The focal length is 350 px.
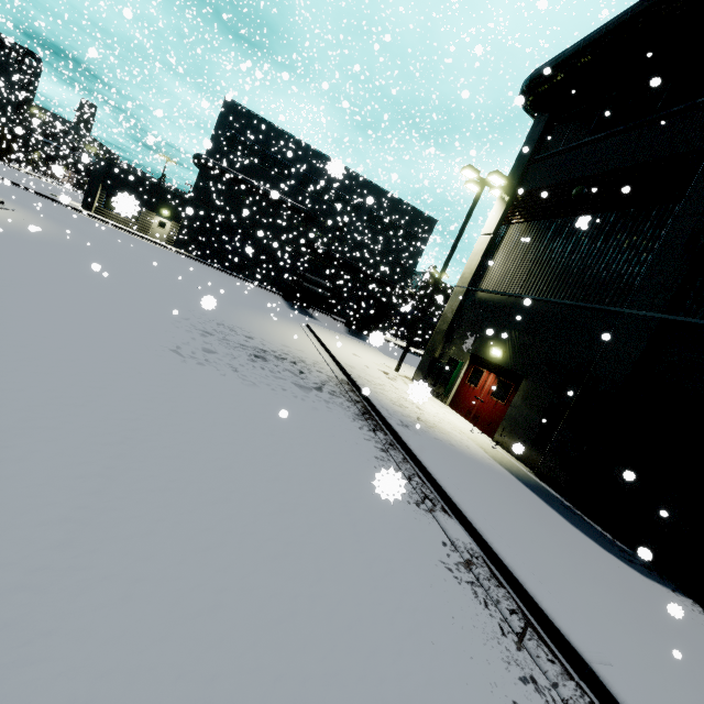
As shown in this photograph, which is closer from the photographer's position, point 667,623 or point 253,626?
point 253,626

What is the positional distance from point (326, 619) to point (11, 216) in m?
20.5

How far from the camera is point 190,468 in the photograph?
420cm

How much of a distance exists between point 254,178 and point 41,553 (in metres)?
38.7

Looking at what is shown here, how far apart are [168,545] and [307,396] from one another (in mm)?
5662

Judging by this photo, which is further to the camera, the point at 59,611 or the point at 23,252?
the point at 23,252

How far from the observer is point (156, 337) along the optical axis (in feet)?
26.8

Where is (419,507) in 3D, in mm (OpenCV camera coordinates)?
(1086, 2499, 5652)

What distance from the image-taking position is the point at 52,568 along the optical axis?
8.19 ft

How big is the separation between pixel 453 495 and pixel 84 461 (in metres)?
5.18

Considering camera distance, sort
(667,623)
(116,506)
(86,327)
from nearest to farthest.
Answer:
(116,506), (667,623), (86,327)

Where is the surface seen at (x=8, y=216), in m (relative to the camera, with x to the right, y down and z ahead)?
(-14.47, -5.72, 14.82)

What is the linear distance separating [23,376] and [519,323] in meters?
12.8

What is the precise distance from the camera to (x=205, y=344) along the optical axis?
30.2ft

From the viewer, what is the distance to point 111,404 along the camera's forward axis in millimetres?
4766

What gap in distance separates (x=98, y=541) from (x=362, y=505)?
3.15 m

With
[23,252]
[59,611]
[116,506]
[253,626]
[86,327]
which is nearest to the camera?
[59,611]

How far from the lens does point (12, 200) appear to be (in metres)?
19.9

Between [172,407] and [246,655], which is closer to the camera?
[246,655]

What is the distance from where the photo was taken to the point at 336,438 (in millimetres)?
6953

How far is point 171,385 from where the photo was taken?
6.07m

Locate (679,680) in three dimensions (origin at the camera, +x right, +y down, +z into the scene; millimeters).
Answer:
(3564, 3576, 3834)

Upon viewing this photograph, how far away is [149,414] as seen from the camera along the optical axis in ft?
16.1
